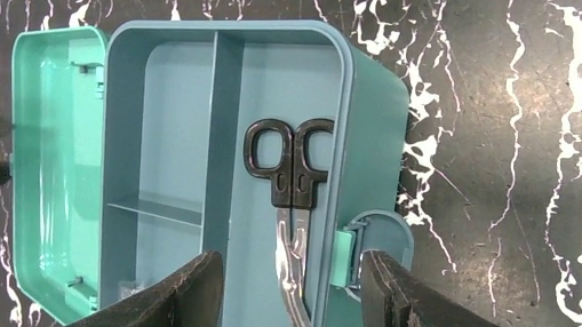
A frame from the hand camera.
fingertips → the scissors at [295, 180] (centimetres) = 9
